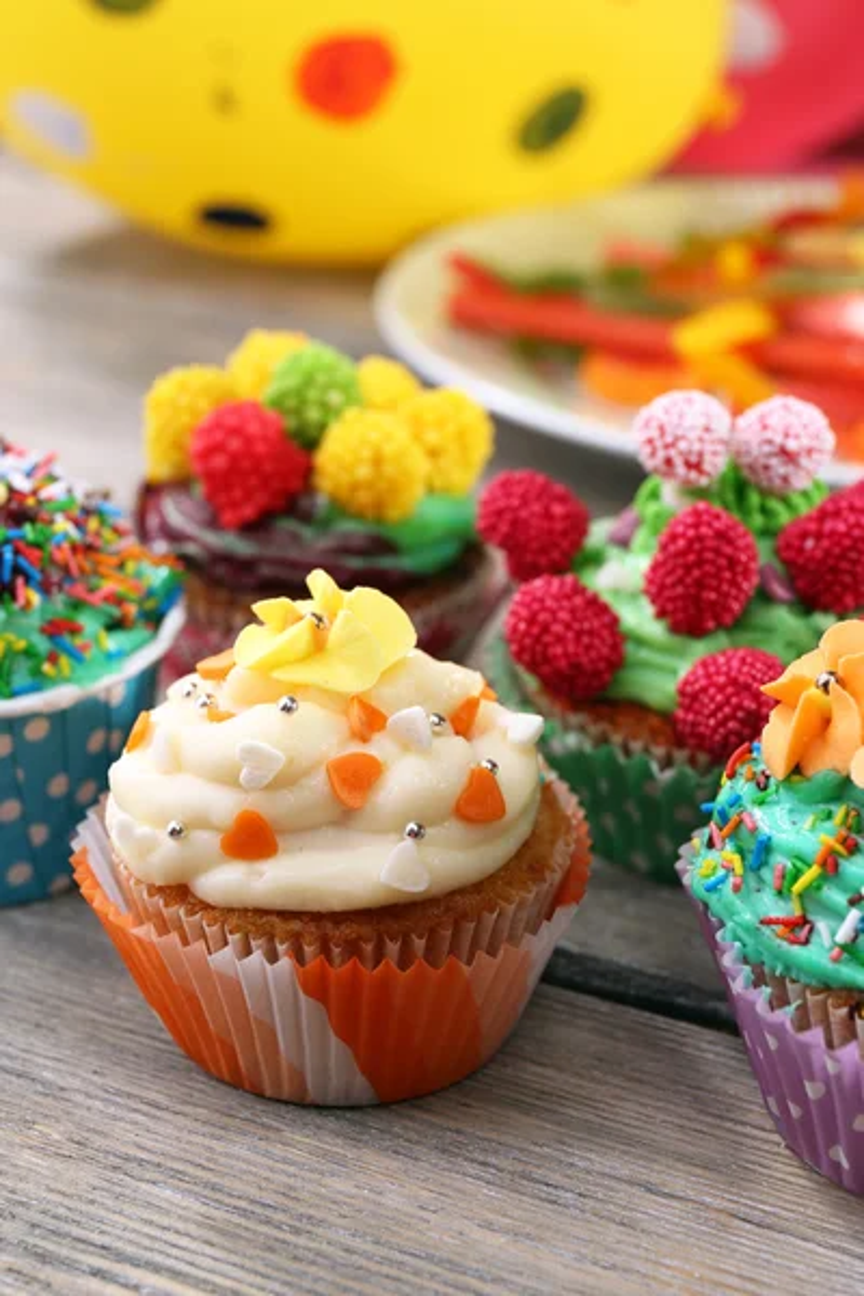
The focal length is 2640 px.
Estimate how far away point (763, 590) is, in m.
0.428
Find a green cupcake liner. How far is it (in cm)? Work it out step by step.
Pixel: (616, 785)
Edge pixels: (484, 662), (679, 843)
Apparent span = sqrt((679 - 484)**2 + (843 - 662)**2) = 266 px
Physical span ~ 4.4 cm
Distance from the camera = focal length * physical span / apparent span = 2640 * 4.4 / 266 = 43.7 cm
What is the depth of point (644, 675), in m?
0.427
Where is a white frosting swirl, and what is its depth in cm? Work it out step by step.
Pixel: (307, 800)
Edge pixels: (109, 804), (536, 783)
Apparent span = sqrt((536 - 109)**2 + (804 - 783)**2) = 428 px
Physical span ~ 6.0 cm
Distance from the camera = focal length * physical span / apparent span = 2640 * 6.0 / 428 = 37.0 cm
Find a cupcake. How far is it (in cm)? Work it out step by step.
Pixel: (335, 856)
Edge pixels: (275, 601), (387, 1098)
Apparent span = sqrt((387 - 275)**2 + (1098 - 601)**2) = 509 px
Physical span ~ 7.3 cm
Distance from the camera = focal length * physical span / apparent span = 2640 * 7.3 / 509 = 37.9 cm
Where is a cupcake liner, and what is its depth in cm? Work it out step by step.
Pixel: (325, 999)
Edge pixels: (135, 977), (519, 1011)
Apparent span = sqrt((519 - 135)**2 + (1011 - 977)**2) = 386 px
Physical span ~ 5.6 cm
Distance from the camera = focal length * physical span / apparent span = 2640 * 5.6 / 386 = 38.3 cm
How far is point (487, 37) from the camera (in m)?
0.613
